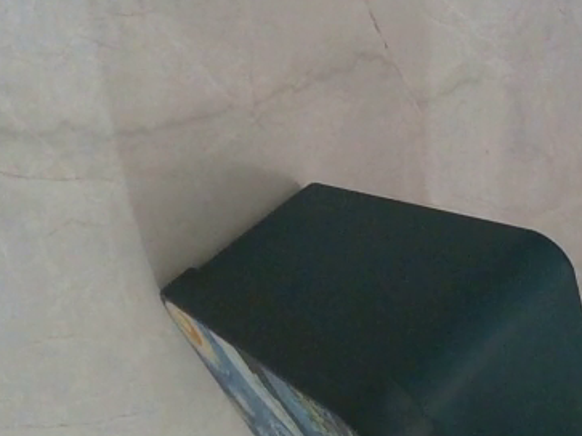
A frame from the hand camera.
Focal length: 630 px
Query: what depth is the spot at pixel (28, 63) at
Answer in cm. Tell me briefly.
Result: Roughly 20.3cm from the viewpoint.
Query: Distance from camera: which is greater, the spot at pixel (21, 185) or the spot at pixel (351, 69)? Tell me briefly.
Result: The more distant is the spot at pixel (351, 69).
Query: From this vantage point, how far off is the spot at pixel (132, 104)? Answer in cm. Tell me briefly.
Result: Approximately 22.2cm.
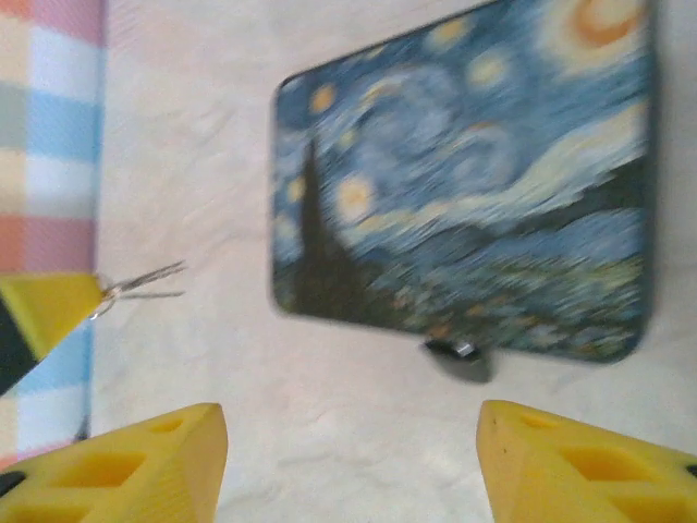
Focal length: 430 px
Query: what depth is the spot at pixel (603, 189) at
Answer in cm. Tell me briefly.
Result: Roughly 13.2cm from the viewpoint.
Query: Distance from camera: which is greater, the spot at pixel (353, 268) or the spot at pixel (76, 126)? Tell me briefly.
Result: The more distant is the spot at pixel (76, 126).
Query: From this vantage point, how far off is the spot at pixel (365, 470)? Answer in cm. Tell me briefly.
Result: Approximately 29.0cm.
